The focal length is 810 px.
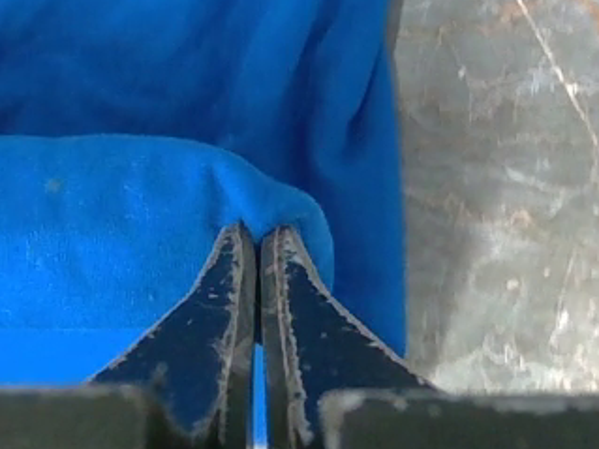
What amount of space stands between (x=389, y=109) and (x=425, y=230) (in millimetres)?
44

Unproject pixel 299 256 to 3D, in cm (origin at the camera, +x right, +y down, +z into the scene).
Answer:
(0.0, 0.5, 12.6)

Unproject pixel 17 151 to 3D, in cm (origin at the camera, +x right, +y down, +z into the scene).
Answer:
(-5.9, -1.5, 16.6)

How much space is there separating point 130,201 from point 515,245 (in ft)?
0.54

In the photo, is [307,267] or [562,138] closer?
[307,267]

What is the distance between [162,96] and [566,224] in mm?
146

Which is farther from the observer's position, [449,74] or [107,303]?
[449,74]

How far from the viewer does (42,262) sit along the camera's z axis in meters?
0.16

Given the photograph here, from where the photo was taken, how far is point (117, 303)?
0.16 metres

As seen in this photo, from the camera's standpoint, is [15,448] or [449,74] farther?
[449,74]

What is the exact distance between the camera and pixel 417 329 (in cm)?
29.2

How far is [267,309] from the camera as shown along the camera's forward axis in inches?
4.18

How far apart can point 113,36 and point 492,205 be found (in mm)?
147

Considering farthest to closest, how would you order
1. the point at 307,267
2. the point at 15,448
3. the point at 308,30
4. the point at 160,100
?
the point at 160,100 → the point at 308,30 → the point at 307,267 → the point at 15,448

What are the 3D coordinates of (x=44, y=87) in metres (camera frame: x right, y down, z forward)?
(-0.096, -0.051, 0.297)

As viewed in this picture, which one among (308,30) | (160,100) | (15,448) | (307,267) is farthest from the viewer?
(160,100)

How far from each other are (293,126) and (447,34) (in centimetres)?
6.2

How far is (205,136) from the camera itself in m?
0.28

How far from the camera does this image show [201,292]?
4.33 inches

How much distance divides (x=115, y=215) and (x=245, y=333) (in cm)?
6.6

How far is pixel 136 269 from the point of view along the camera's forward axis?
6.09 inches

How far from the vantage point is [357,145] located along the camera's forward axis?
27.6 centimetres

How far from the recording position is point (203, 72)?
0.28m
